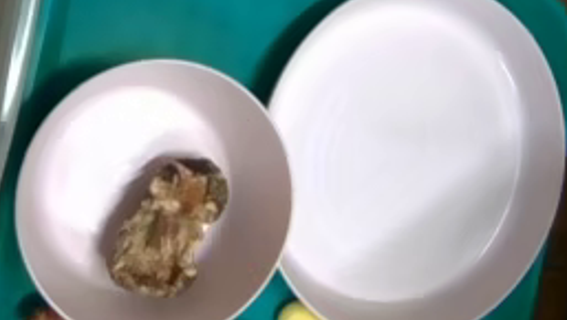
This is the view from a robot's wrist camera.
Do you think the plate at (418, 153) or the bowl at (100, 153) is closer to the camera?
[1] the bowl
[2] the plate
[1]
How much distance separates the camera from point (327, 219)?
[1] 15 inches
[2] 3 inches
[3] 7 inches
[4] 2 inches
[1]
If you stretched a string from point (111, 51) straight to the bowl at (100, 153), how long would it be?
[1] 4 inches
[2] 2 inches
[2]
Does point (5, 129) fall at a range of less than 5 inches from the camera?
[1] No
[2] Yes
[1]
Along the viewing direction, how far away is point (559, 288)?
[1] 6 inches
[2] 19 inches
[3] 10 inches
[2]
